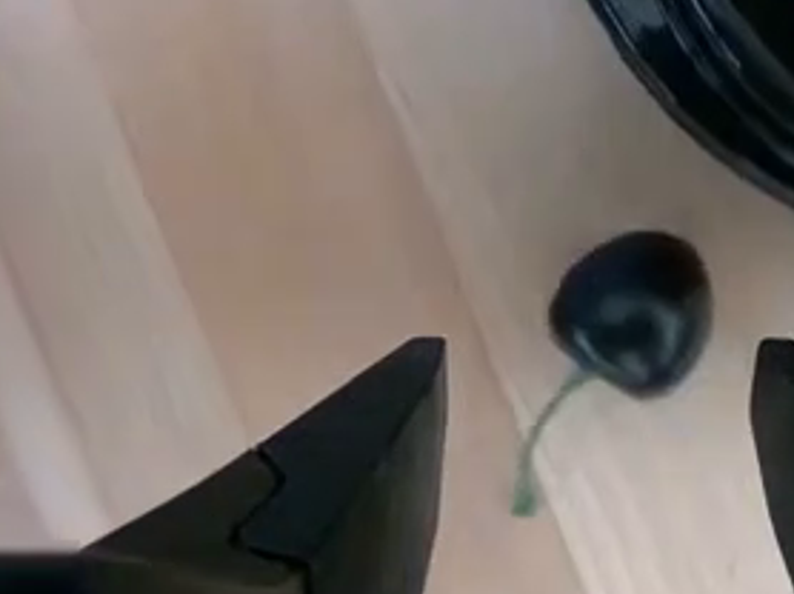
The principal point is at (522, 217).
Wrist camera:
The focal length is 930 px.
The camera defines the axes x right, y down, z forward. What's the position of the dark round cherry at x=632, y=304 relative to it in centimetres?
[1.7, 1.4, 14.6]
